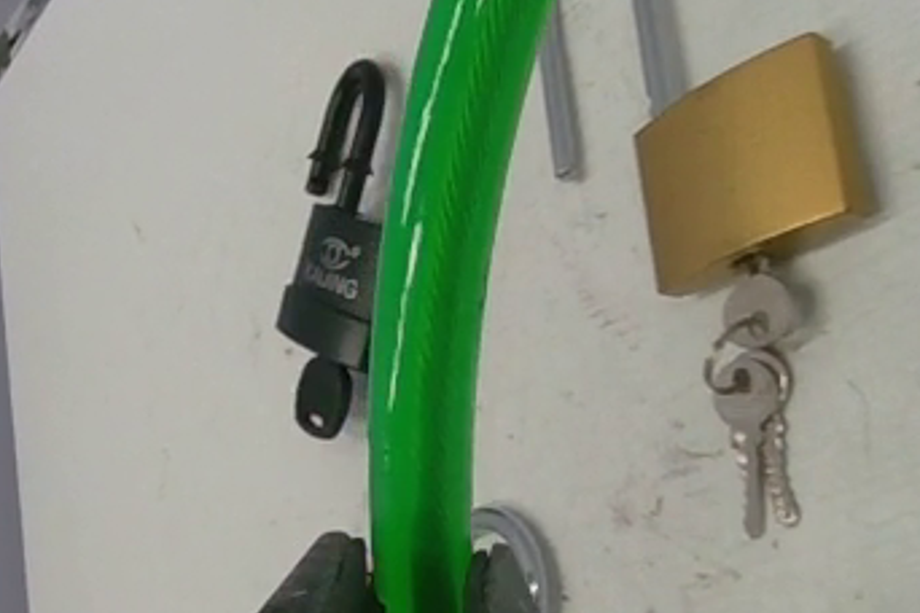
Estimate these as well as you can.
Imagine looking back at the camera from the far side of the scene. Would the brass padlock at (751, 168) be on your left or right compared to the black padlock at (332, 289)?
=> Left
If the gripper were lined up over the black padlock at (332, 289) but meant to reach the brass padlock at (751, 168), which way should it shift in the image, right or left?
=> Right
